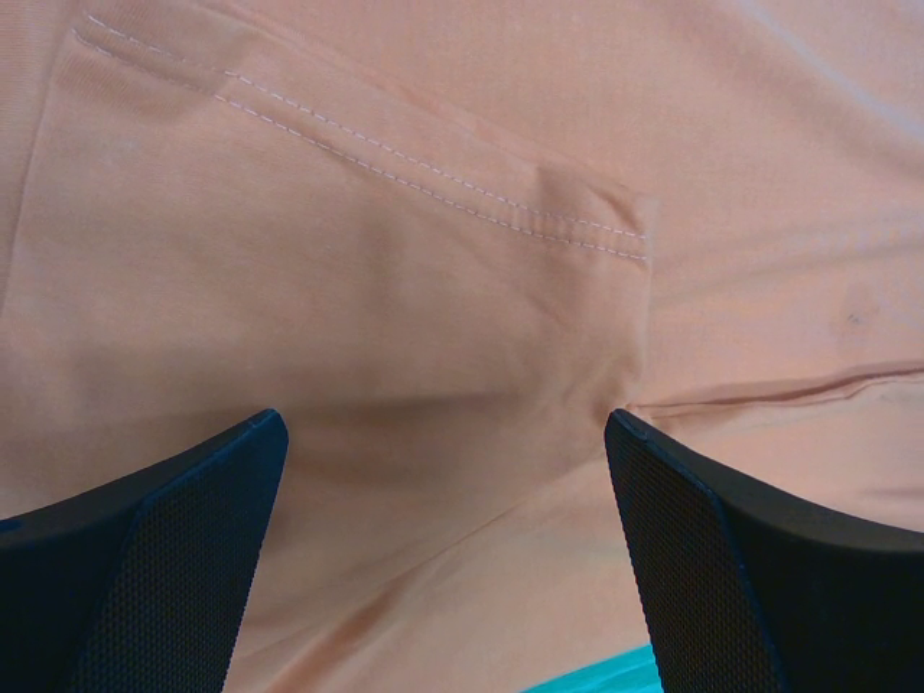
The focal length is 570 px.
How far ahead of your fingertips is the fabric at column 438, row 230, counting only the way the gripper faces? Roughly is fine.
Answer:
about 5 cm
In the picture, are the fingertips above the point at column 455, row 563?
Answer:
yes
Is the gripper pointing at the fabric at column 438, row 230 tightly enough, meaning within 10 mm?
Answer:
no
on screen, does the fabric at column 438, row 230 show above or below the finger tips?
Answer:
above
